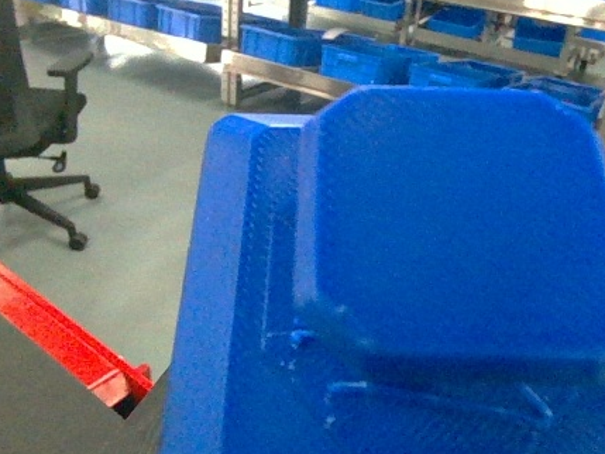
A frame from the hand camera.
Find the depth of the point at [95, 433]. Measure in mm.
Roughly 441 mm.
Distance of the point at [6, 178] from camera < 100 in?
Yes.
